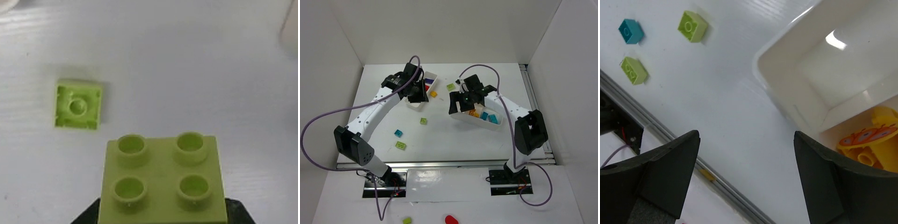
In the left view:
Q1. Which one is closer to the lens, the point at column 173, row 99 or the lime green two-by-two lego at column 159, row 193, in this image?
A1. lime green two-by-two lego at column 159, row 193

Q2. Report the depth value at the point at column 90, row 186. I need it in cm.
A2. 35.9

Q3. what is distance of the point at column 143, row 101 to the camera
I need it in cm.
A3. 35.0

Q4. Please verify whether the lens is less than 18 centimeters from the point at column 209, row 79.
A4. No

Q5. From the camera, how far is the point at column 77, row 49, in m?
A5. 0.334

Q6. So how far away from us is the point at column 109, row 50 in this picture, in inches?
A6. 13.3

